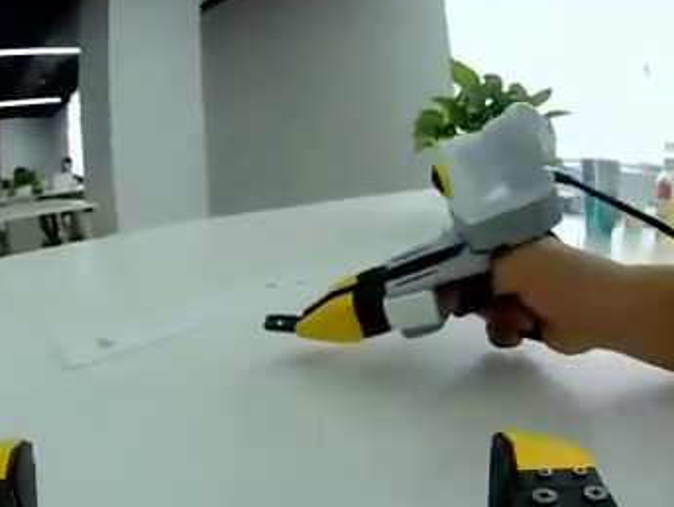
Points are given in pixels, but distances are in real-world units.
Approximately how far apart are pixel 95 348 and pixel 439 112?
35.11 inches

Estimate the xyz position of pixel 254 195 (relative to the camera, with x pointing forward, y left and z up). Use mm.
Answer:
(3479, 697, 495)

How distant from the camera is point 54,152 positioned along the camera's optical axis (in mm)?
4150

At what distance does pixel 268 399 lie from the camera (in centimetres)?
24.1

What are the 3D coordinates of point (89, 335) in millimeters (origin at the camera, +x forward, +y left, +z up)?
(318, 217, -75)

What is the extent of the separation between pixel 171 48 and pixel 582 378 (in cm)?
287.0

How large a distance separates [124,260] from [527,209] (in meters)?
0.575

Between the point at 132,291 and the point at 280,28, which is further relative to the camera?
the point at 280,28

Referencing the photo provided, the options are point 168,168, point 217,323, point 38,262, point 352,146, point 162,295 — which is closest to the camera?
point 217,323

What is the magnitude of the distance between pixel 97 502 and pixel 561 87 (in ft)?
8.250

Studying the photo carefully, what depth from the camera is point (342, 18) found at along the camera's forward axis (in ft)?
8.594

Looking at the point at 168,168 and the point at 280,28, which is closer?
the point at 168,168

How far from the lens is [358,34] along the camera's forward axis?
258.1cm

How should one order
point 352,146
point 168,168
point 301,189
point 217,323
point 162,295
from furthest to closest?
1. point 301,189
2. point 352,146
3. point 168,168
4. point 162,295
5. point 217,323

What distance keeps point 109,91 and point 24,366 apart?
7.836 ft

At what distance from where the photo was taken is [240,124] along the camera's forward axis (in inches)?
135.13

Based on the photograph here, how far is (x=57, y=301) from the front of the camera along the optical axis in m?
0.396

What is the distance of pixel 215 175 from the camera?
12.308 feet

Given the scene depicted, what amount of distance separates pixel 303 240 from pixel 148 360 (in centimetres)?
44.1

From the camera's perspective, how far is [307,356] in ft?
0.977

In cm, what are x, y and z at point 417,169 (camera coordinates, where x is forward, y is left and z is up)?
(254.2, -51.4, 51.2)

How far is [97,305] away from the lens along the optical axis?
39.2 centimetres
